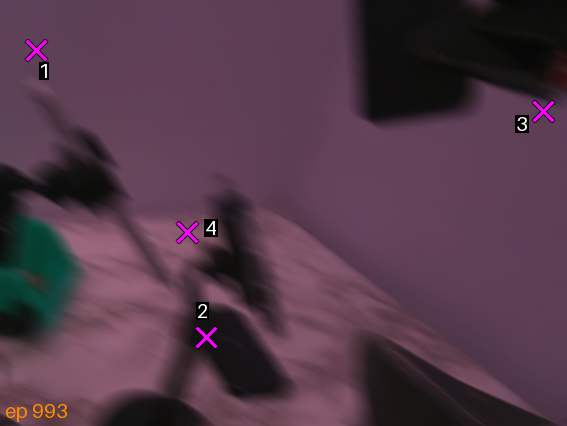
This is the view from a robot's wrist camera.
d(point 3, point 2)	53.2 cm.
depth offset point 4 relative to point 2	24.8 cm.
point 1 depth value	69.7 cm.
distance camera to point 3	85.0 cm.
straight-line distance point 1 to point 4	35.7 cm.
